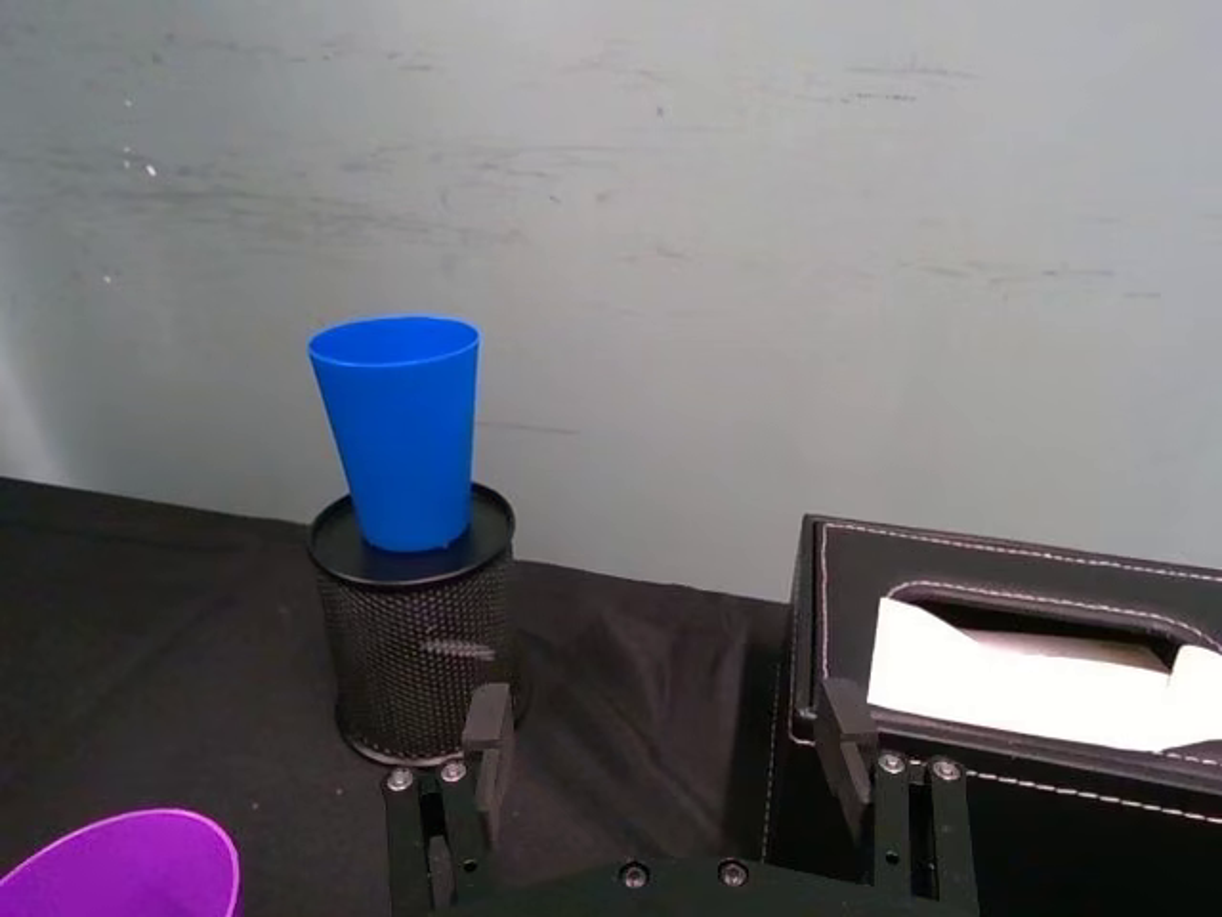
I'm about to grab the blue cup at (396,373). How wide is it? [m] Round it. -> 0.05
